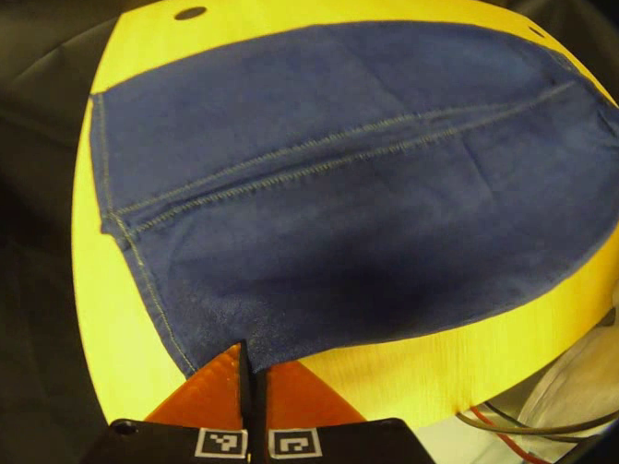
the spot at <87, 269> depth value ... 0.184 metres
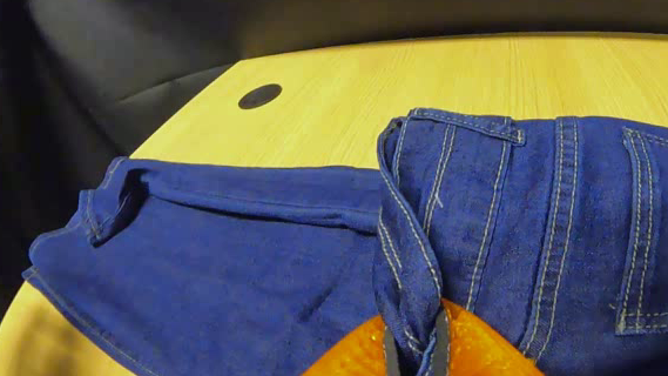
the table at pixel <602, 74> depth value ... 0.234 metres
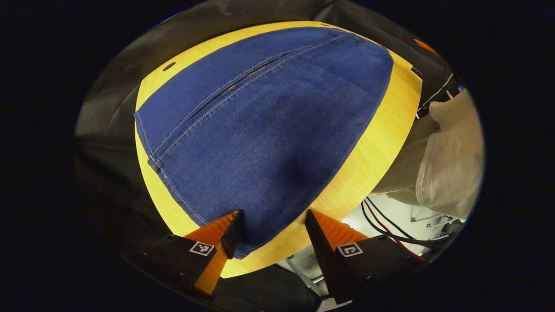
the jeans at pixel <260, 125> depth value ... 0.146 metres
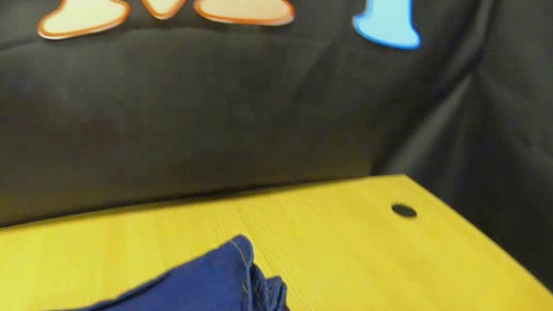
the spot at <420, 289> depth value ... 0.375 metres
